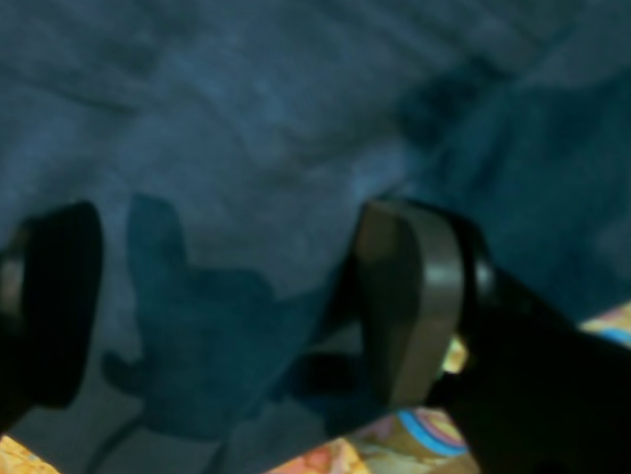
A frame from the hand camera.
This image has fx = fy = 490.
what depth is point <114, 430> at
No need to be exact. roughly 17 centimeters
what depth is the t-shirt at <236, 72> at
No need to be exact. roughly 13 centimeters
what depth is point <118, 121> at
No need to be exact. roughly 14 centimeters
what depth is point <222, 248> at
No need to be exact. roughly 14 centimeters
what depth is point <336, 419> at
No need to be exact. roughly 15 centimeters
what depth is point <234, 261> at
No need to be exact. roughly 14 centimeters
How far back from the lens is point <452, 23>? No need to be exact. roughly 12 centimeters
